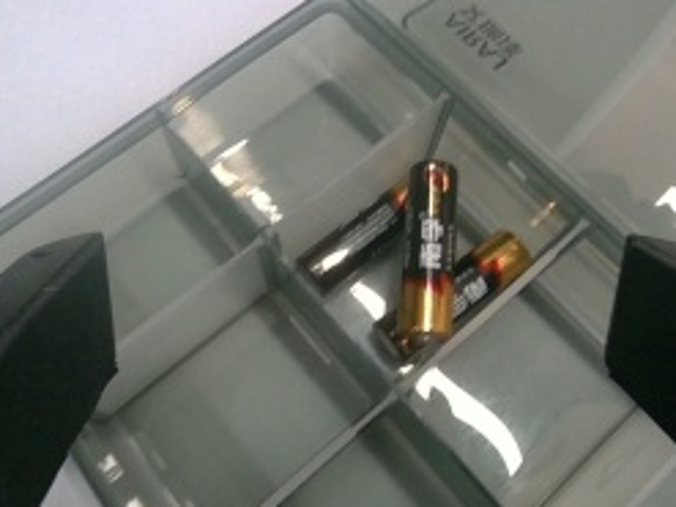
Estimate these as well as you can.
- Depth of the upright-leaning battery at (431, 215) from the viewer? Measure in inches. No need to be exact.
- ~6 inches
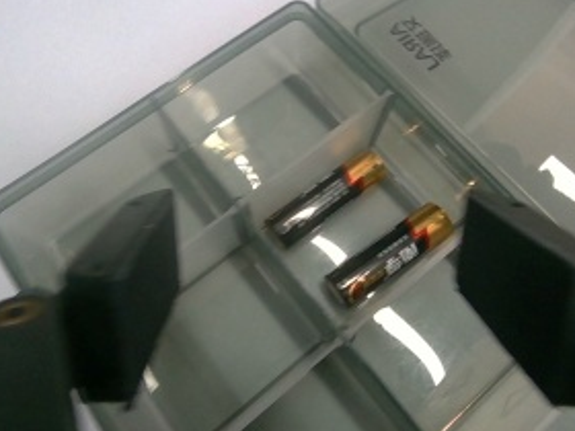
- Depth of the upright-leaning battery at (296, 218) from the viewer? Measure in inches. No need to be exact.
- ~6 inches
